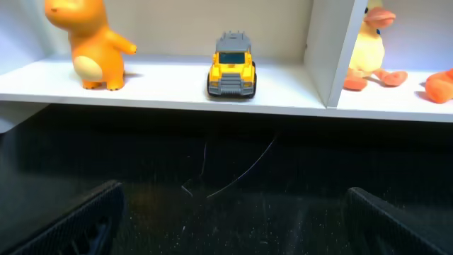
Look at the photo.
Q: Which way would you flick the toy truck, left or right from the camera's view, to widen its gap to the orange toy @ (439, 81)?
A: Left
Q: Of the plush duck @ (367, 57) or the toy truck, which would a left-moving sweep hit last?
A: The toy truck
Q: To push the plush duck away from the orange toy, should I put my hand on the right or left side of the plush duck, as seen from the camera?
A: Right
